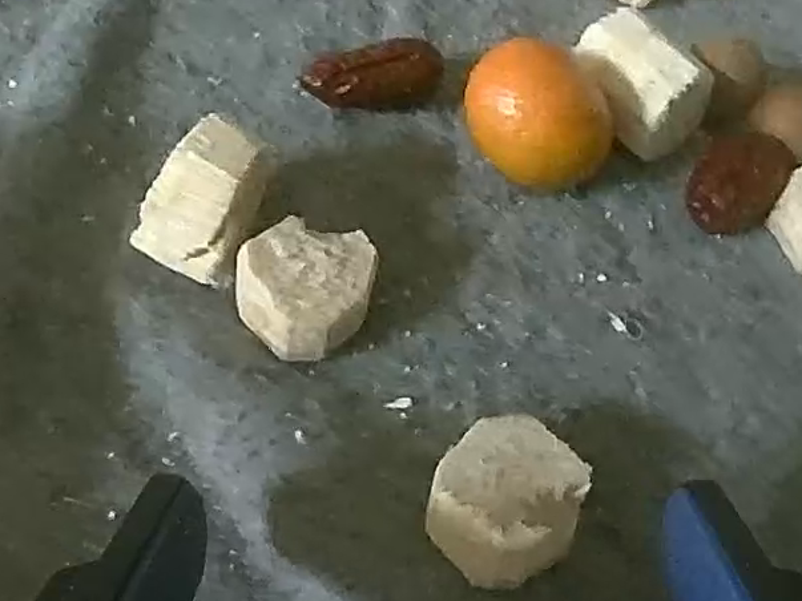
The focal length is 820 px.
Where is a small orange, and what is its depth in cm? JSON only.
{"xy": [534, 108], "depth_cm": 16.0}
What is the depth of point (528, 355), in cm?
15.7
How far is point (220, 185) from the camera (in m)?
0.143
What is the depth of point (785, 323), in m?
0.167
